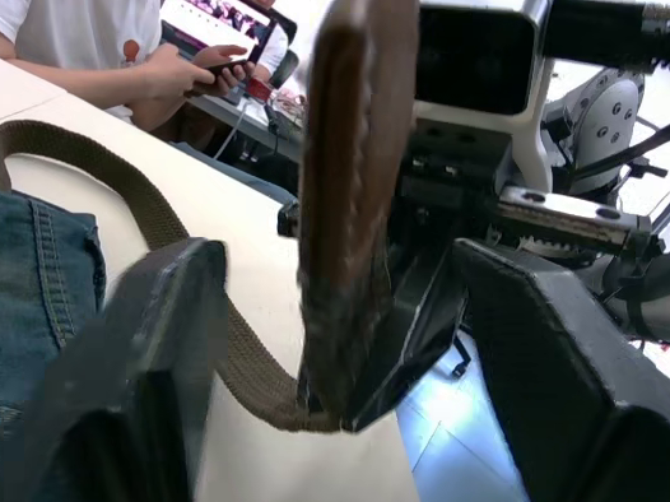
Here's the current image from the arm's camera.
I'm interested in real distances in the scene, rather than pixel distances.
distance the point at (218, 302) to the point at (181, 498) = 1.3 inches
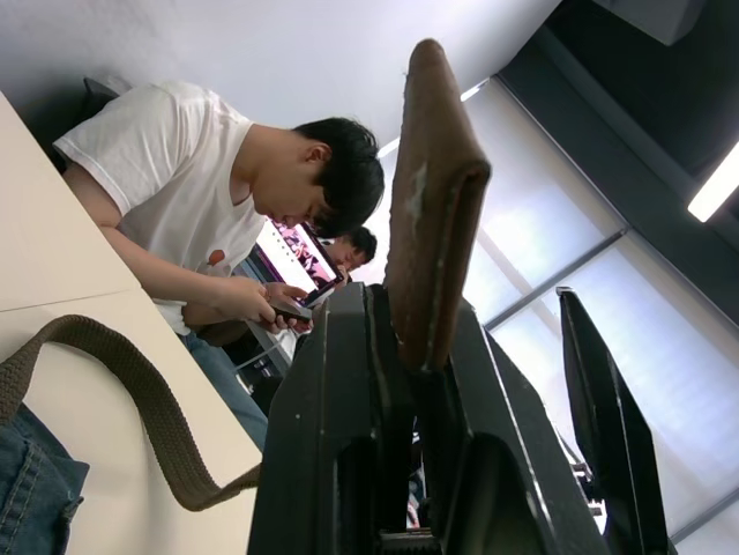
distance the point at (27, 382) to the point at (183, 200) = 24.2 inches
